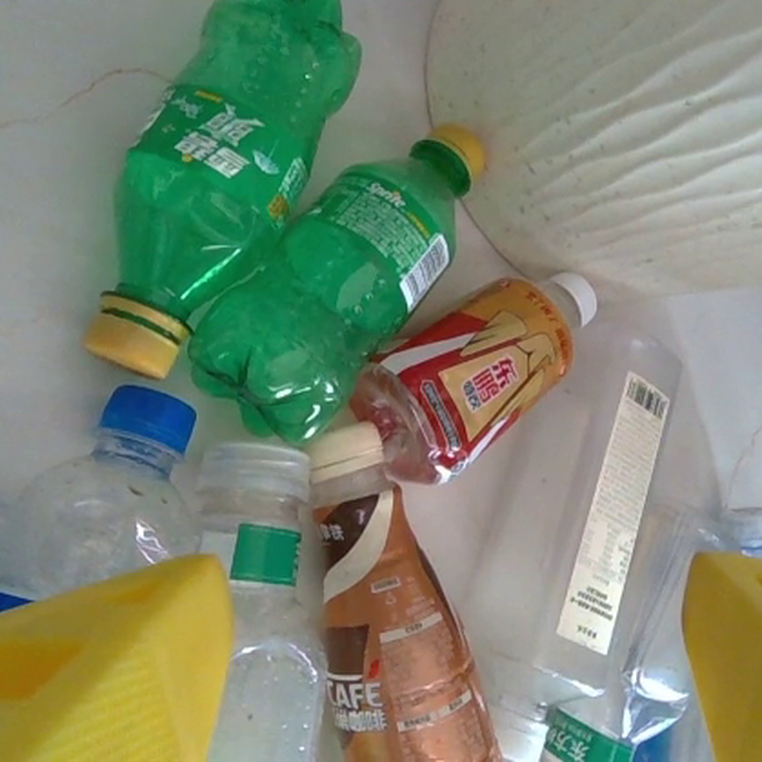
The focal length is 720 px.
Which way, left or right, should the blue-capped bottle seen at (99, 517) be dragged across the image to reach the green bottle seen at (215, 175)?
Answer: Right.
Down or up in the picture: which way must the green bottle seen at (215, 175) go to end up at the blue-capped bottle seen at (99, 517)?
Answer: Down.
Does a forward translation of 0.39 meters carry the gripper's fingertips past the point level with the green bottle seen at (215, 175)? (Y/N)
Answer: Y.
